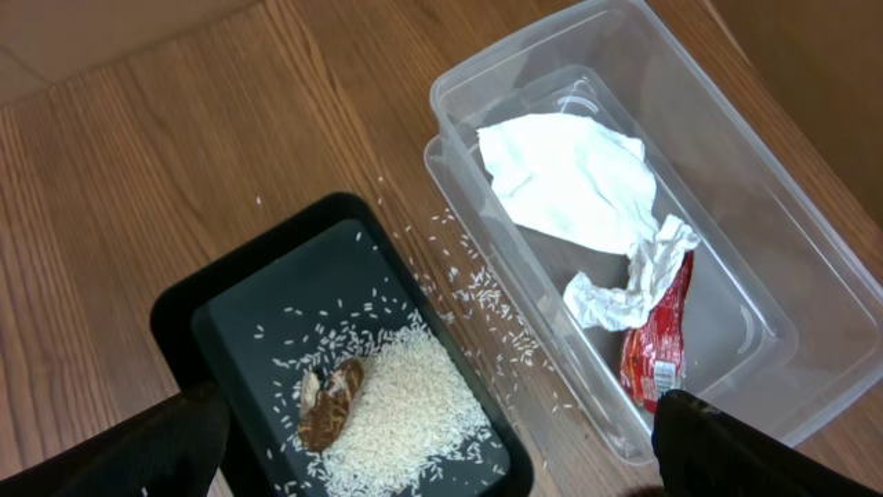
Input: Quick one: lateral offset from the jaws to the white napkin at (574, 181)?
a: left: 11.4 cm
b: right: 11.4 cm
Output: b
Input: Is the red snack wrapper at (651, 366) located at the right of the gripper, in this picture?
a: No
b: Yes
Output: b
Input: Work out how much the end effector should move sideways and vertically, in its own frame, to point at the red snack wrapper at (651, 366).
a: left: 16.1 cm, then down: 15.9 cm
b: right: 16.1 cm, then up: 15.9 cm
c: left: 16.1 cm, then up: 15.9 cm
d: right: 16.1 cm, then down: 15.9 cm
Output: d
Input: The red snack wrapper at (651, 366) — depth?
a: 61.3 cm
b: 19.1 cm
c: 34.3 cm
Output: c
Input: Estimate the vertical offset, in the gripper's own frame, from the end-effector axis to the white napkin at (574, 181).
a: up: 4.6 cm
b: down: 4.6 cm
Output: b
